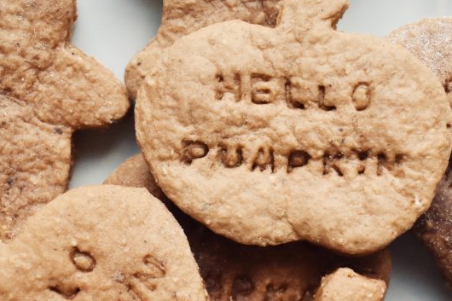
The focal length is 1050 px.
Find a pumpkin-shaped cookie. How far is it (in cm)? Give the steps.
Location: (295, 127)
Edges: (138, 103), (449, 152)
Apparent span = √((449 - 138)² + (152 - 103)²) = 315 px
Physical span ≈ 6.7 cm
Depth = focal length · physical span / apparent span = 1050 · 6.7 / 315 = 22.3 cm
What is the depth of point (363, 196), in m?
0.22
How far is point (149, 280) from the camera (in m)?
0.22
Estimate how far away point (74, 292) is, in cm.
22.5
